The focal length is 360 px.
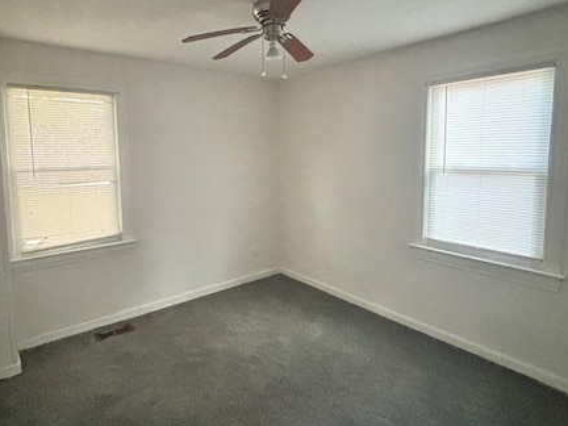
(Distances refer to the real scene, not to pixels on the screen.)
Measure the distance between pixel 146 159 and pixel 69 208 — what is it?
0.78 meters

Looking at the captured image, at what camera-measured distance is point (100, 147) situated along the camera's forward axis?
121 inches

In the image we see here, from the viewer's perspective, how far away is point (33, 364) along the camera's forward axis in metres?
2.68

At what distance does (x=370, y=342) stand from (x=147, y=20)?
294 cm

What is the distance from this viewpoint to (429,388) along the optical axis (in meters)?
2.51

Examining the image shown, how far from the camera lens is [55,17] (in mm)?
2145

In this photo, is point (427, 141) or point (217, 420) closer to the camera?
point (217, 420)

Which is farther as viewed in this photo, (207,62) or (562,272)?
(207,62)

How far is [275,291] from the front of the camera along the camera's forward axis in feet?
13.5

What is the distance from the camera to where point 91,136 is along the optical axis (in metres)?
3.01

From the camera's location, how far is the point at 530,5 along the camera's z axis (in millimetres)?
2179

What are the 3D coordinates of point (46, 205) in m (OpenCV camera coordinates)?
(-1.97, -0.07, 2.89)

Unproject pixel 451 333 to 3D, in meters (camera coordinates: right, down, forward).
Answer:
(1.35, 0.96, 3.06)

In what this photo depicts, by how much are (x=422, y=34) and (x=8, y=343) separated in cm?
378

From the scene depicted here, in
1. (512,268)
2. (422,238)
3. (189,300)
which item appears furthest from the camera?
(189,300)

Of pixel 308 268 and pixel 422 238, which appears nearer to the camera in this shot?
pixel 422 238

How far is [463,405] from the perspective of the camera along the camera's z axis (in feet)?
7.73

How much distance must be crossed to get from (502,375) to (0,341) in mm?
3521

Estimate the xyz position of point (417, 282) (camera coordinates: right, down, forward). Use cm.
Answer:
(115, 59, 323)

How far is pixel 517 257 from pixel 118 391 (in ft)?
9.46

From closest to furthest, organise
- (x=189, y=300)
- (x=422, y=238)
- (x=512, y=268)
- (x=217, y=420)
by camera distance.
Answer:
(x=217, y=420) → (x=512, y=268) → (x=422, y=238) → (x=189, y=300)

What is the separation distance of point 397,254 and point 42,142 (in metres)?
3.17

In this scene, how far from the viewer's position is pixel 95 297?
321 cm
